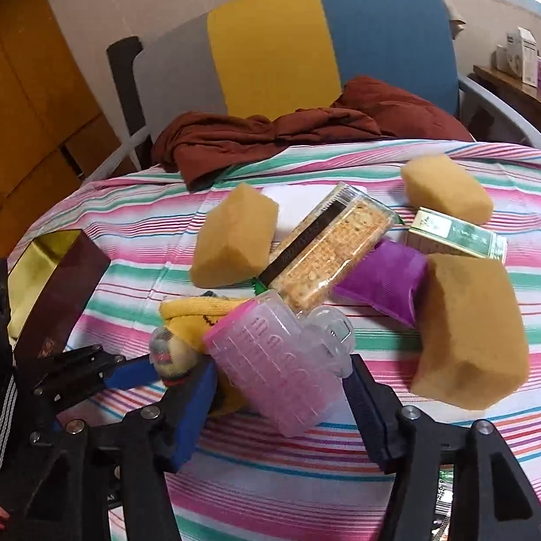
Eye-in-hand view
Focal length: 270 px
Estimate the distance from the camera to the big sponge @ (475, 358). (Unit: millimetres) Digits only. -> 80
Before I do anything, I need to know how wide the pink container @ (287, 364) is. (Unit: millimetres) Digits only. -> 55
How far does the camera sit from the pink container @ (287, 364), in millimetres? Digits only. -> 106
